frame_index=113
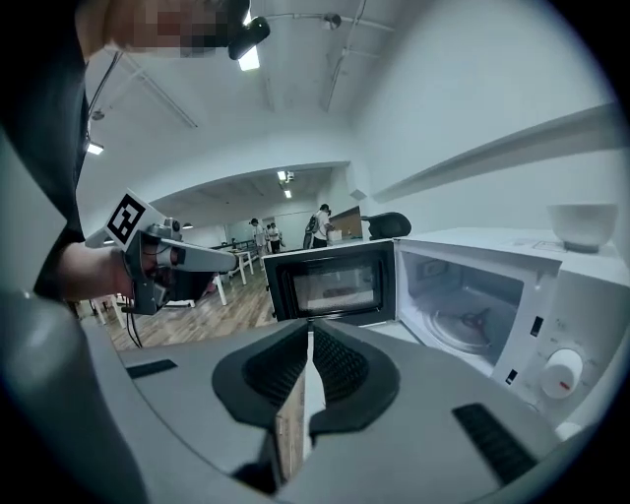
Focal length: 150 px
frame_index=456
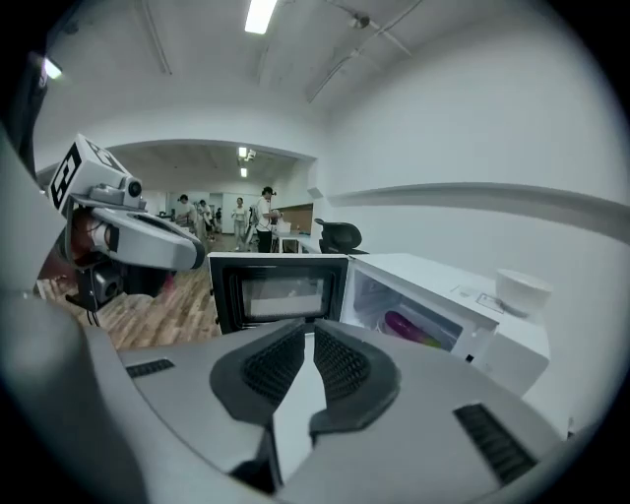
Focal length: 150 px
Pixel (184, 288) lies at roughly 75 inches from the camera.
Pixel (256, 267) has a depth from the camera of 13 inches.
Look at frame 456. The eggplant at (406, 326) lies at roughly 14 inches from the camera.
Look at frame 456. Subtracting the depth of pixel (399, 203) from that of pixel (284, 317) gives -40 inches.
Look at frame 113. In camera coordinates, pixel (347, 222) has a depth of 146 inches.
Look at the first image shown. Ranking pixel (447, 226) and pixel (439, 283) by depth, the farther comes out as pixel (447, 226).
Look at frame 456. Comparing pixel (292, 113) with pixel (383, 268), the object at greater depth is pixel (292, 113).
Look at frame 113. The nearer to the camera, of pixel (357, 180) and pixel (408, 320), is pixel (408, 320).
